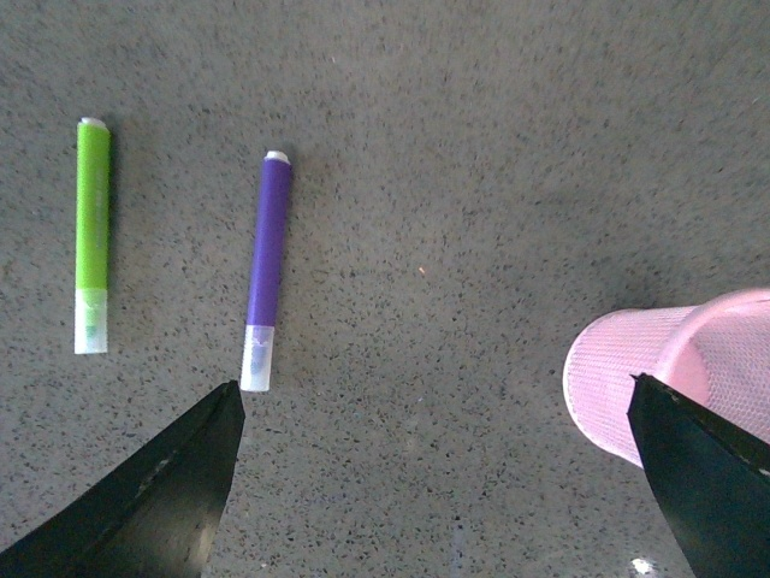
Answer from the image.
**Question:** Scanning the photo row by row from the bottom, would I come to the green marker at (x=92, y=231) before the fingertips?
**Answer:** no

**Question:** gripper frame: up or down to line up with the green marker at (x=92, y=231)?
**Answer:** down

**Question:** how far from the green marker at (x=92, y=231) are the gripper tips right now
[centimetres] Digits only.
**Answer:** 24.0

